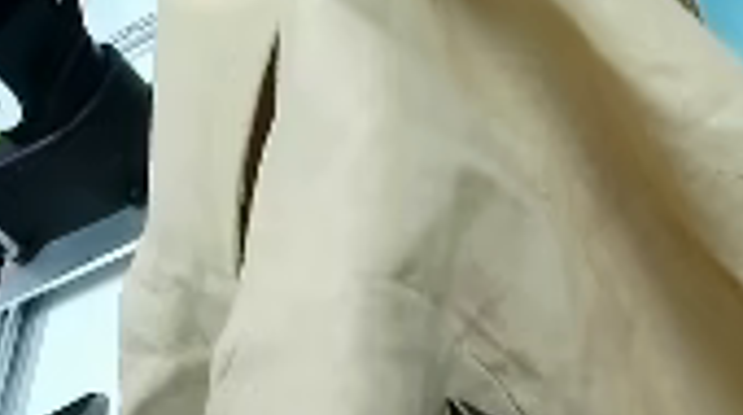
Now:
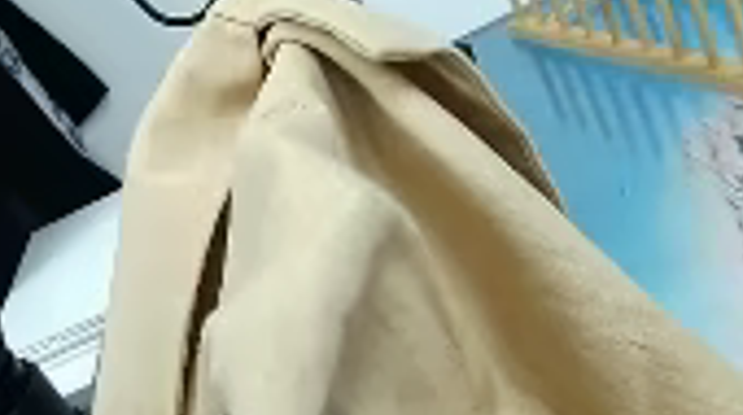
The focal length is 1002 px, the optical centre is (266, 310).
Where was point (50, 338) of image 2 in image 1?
[127, 28]
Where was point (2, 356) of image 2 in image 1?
[80, 40]
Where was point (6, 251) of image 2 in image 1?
out of view
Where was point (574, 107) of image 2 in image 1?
out of view
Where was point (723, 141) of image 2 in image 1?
out of view
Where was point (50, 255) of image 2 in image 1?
out of view
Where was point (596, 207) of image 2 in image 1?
out of view
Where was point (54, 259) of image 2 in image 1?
out of view
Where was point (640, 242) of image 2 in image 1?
out of view
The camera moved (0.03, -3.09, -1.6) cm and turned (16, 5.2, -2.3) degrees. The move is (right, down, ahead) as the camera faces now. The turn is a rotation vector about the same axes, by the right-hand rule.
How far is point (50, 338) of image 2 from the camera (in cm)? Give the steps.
Match in image 1: (127, 28)
Lens distortion: small
With the camera's turn undone = (127, 28) rotated by (-16, -5.2, 2.3) degrees = (45, 306)
Disparity in y = 306 − 338 = -32 px
Pixels from centre = 306 − 310 = -4 px
Depth = (focal length × move down − pixels from centre × move ahead) / disparity = (1002 × (-3.09) − (-4) × (-1.6)) / (-32) = (-3096.18 − 6.4) / (-32) = -3102.58 / (-32) = 97.0 cm
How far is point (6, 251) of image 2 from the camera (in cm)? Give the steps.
Match in image 1: out of view, so can't triangulate
Depth by eye ≈ 122.2 cm
